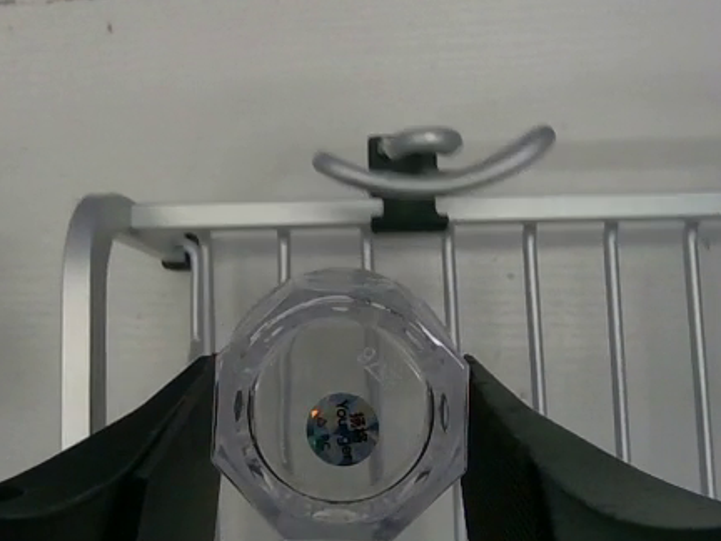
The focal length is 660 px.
Query: Estimate the distance between the camera and the spot at (439, 444).
A) 15 millimeters
B) 30 millimeters
C) 61 millimeters
D) 124 millimeters
Result: D)
Query: I need to know which is nearer the camera, the spot at (95, 313) or the spot at (4, 2).
A) the spot at (95, 313)
B) the spot at (4, 2)
Result: A)
Query: The spot at (114, 161) — depth?
A) 172 millimeters
B) 241 millimeters
Result: B)
Query: Checking: how far is the spot at (698, 333) from my camera right now?
A) 99 millimeters
B) 236 millimeters
C) 152 millimeters
Result: B)
